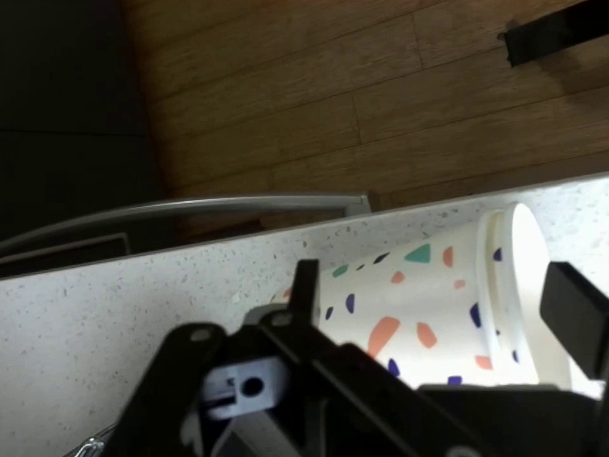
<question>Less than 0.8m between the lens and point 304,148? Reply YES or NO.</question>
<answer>NO</answer>
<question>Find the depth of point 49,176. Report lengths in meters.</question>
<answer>That's 1.138m.</answer>
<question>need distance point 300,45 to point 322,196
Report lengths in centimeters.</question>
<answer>Approximately 100.6cm.</answer>
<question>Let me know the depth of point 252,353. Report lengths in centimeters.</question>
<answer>That's 11.4cm.</answer>
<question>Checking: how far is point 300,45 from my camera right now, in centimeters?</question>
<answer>Depth: 124.2cm.</answer>
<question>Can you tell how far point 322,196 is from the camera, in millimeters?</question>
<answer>350mm, roughly.</answer>
